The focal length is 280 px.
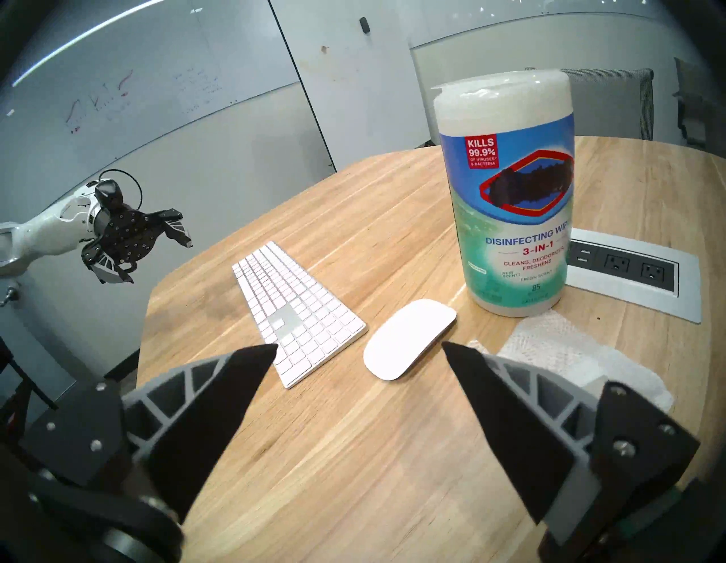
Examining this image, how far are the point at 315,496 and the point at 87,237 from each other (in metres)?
0.456

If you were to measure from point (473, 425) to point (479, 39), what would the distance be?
2.772m

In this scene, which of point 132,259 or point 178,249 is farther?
point 178,249

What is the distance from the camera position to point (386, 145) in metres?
2.426

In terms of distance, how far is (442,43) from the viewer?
2121 millimetres

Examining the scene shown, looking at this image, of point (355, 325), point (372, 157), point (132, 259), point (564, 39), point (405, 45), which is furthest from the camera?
point (405, 45)

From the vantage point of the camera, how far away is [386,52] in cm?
214.3

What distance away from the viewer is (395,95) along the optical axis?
233.2 cm

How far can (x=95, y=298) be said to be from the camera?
1521 millimetres

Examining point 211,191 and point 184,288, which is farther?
point 211,191

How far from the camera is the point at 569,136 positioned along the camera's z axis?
0.572 ft

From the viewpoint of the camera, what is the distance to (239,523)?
18.9cm

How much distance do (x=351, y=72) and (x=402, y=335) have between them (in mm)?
2385

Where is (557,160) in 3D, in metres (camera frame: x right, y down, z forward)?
(0.142, -0.081, 0.178)

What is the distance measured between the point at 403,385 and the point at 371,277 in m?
0.189

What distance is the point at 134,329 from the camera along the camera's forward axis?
1.733 meters

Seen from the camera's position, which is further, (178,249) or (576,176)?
(178,249)

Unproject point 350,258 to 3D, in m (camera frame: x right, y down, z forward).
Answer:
(-0.015, -0.029, 0.482)

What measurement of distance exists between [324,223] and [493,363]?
1.977 feet

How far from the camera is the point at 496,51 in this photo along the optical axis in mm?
1870

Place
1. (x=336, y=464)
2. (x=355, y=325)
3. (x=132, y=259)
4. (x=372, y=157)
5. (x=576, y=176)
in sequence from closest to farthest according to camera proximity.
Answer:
(x=336, y=464) → (x=355, y=325) → (x=132, y=259) → (x=576, y=176) → (x=372, y=157)

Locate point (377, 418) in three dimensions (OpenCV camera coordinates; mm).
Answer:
(17, 128, 237)

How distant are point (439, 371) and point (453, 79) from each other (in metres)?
2.838
